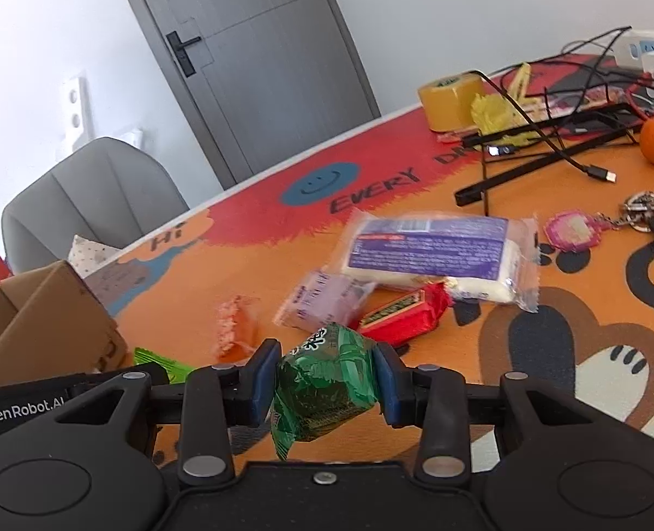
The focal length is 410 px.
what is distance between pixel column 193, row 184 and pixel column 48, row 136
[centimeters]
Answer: 80.9 centimeters
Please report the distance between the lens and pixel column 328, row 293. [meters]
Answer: 0.250 meters
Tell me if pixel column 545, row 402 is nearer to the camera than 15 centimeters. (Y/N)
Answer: Y
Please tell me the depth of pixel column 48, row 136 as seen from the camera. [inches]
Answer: 61.9 inches
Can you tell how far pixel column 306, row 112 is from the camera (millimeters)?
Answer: 1903 millimeters
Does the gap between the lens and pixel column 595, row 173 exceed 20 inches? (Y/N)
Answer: N
